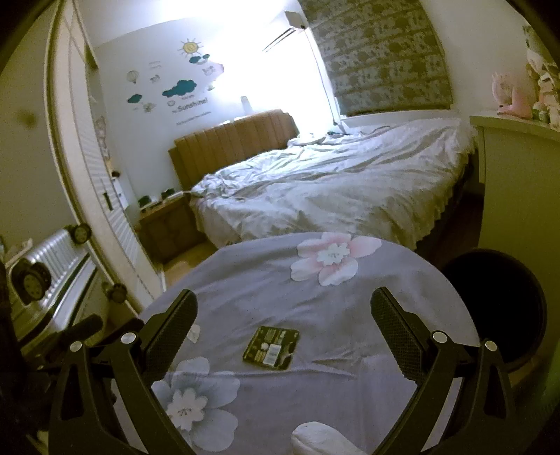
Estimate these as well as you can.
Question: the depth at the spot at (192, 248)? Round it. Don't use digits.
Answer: Two hundred four centimetres.

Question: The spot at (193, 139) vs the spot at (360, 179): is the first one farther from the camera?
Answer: Yes.

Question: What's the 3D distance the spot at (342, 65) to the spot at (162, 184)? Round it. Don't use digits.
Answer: Two hundred twenty-seven centimetres.

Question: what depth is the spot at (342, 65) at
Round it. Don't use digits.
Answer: One hundred fifty-nine centimetres.

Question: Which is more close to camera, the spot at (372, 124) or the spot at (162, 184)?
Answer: The spot at (372, 124).

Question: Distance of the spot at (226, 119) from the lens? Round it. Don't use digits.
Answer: Two hundred thirty-one centimetres.

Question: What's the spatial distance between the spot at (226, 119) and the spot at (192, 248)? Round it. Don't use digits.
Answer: One hundred fifty-seven centimetres.

